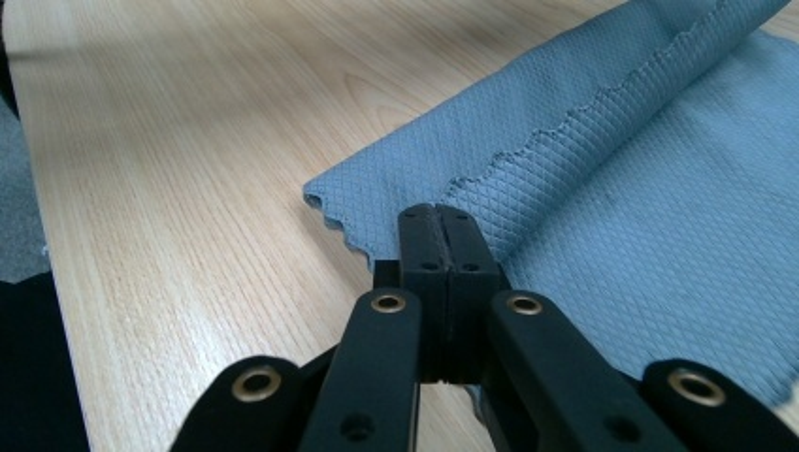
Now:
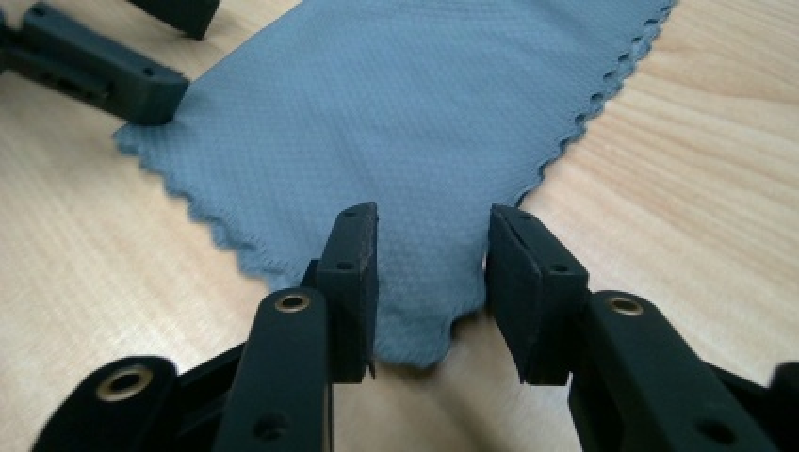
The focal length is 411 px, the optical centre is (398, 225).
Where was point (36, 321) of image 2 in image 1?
hidden
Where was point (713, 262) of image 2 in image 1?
out of view
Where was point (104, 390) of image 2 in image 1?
on the gripper
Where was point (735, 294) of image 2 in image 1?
out of view
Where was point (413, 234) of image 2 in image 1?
hidden
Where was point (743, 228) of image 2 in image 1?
out of view
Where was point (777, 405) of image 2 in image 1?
on the gripper
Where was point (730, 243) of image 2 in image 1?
out of view
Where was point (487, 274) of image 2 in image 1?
on the gripper
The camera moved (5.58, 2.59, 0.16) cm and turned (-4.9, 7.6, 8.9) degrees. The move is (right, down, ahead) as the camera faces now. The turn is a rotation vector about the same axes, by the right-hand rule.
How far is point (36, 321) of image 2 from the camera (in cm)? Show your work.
Same point in image 1: hidden, so can't triangulate
Depth by eye ~ 10.7 cm
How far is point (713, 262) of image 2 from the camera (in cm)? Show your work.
Same point in image 1: out of view, so can't triangulate
Depth by eye ~ 11.2 cm
